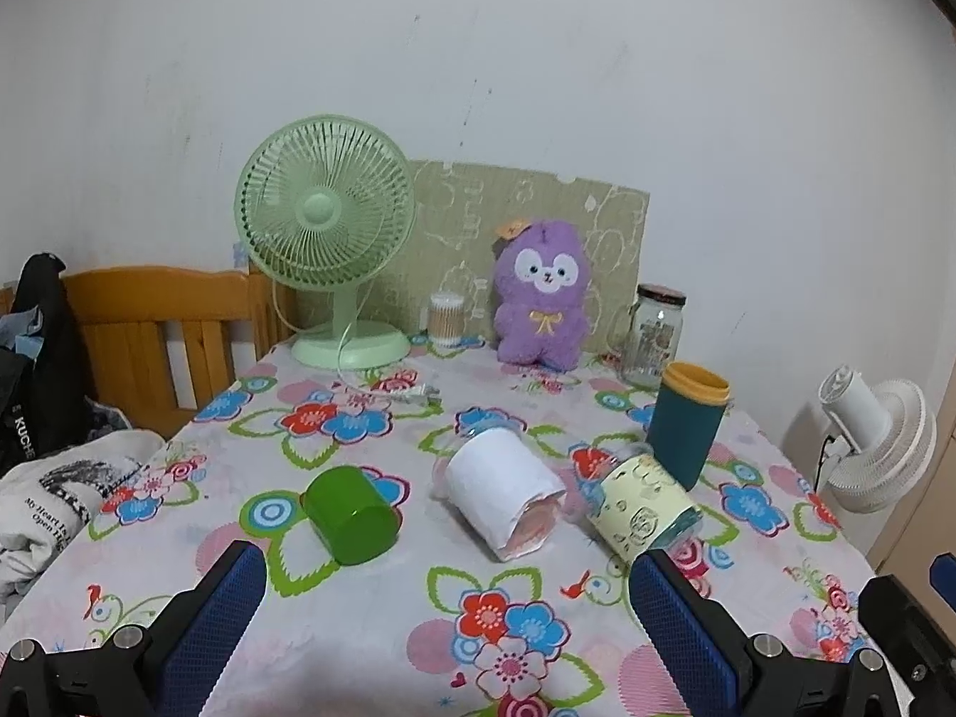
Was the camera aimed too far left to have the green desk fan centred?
No
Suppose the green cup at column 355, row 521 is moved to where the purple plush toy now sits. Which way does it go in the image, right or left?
Right
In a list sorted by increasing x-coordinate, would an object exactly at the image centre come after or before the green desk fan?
After
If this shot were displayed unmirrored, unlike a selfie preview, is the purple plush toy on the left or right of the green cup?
Right
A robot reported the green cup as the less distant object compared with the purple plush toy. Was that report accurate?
Yes
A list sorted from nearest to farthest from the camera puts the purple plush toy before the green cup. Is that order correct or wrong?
Wrong
